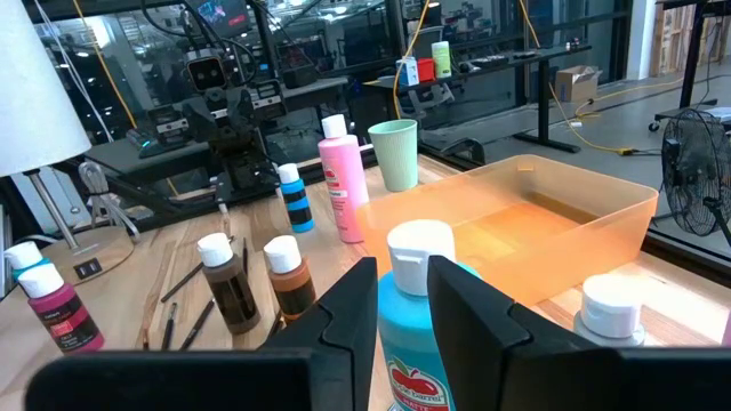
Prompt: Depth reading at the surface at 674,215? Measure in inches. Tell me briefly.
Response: Somewhere near 66.8 inches.

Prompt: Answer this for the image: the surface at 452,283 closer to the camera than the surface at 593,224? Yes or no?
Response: yes

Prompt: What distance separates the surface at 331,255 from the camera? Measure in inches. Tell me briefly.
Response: Its depth is about 18.7 inches.

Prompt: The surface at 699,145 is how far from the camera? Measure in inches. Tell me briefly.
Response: Close to 58.7 inches.

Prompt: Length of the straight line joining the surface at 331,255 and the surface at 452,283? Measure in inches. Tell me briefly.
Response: I get 15.7 inches.

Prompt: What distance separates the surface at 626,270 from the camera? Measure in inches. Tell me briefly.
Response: 13.7 inches from the camera.

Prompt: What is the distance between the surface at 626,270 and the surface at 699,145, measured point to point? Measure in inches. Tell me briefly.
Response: I get 63.4 inches.

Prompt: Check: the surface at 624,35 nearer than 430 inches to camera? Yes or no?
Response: yes

